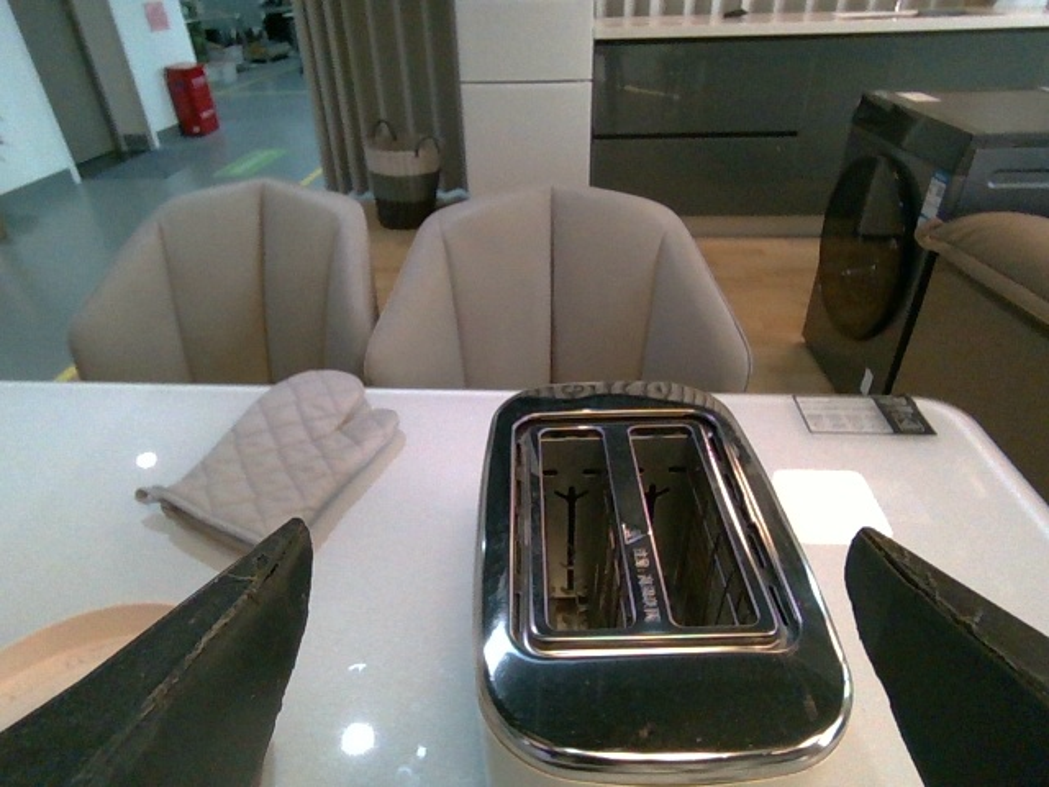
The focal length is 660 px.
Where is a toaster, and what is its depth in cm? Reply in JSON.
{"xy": [658, 646], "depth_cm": 25.8}
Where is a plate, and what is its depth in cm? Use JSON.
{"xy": [45, 663], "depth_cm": 44.4}
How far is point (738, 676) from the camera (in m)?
0.246
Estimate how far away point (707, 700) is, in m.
0.239
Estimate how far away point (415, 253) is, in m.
0.867
